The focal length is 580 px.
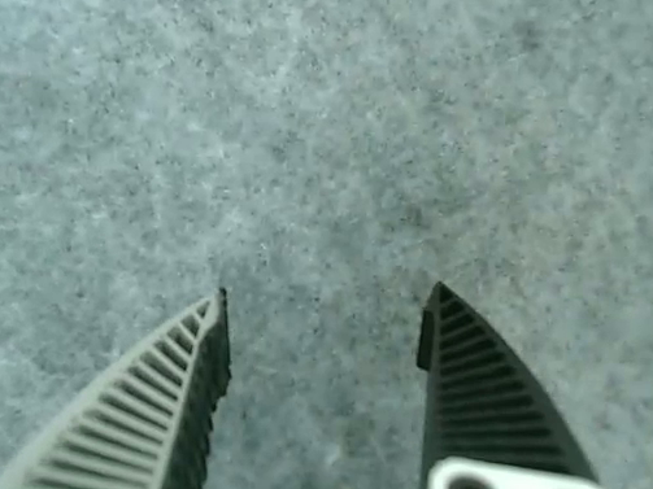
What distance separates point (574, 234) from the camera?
161 millimetres

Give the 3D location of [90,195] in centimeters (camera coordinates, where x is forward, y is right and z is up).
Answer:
(12.2, -5.0, 1.0)

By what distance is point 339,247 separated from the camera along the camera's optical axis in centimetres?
14.0

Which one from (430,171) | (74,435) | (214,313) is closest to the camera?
(74,435)

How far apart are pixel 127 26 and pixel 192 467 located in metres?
0.09

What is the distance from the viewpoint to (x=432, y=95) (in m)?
0.15

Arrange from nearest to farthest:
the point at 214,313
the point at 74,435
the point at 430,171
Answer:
1. the point at 74,435
2. the point at 214,313
3. the point at 430,171

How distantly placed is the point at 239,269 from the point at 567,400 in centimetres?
9.6

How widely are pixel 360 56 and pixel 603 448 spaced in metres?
0.12

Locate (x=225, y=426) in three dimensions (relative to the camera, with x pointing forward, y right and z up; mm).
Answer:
(132, -23, -41)

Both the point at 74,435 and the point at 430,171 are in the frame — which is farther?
the point at 430,171

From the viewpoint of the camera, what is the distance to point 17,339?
11.8cm

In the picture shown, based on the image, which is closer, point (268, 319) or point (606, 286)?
point (268, 319)

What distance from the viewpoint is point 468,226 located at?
151 millimetres

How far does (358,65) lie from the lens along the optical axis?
0.14 m

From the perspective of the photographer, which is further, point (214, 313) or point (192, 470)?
point (214, 313)

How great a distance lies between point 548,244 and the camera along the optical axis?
6.26 inches

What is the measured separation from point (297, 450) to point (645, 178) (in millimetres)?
121

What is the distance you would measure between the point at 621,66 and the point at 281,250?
0.11m

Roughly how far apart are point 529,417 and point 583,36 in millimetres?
115

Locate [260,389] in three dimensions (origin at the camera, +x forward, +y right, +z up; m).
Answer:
(0.134, -0.015, -0.033)

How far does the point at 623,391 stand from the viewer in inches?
6.59

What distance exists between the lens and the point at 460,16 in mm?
150
